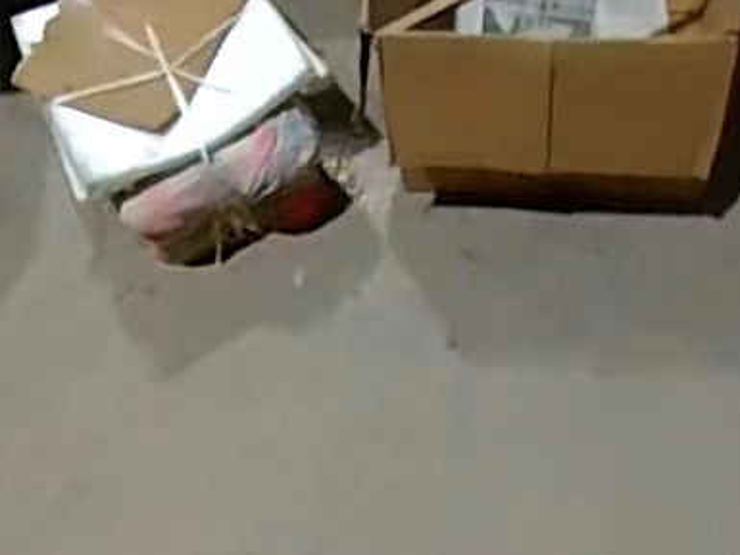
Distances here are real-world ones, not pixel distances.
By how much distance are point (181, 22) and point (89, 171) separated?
24.8 cm

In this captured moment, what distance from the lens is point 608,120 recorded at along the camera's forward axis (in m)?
1.316

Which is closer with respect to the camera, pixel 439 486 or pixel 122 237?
pixel 439 486

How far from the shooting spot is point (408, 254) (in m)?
1.546

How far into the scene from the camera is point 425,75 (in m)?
1.353

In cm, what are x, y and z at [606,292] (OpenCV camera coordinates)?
(30.8, 2.0, 141.6)

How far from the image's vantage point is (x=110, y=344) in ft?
5.121

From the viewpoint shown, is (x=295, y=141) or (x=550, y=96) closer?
(x=550, y=96)

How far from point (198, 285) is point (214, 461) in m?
0.268

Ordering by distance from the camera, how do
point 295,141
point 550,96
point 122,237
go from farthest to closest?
point 122,237 → point 295,141 → point 550,96

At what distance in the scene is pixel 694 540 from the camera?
1.303 meters

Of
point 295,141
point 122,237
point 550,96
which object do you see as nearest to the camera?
point 550,96

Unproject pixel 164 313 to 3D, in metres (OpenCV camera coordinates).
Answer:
(-0.281, 0.049, 1.572)

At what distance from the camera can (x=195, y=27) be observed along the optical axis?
1.501m

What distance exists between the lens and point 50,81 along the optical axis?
1.509 meters

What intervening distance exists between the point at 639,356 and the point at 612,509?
0.642 feet

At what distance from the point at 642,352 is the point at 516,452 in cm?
20.6

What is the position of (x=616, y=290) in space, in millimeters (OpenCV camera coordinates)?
(320, 18, 1412)

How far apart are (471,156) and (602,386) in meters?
0.343

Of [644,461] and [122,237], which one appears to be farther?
[122,237]

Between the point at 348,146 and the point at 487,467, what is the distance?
1.794 ft

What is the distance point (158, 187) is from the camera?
56.64 inches

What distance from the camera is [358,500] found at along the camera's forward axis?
1372 mm
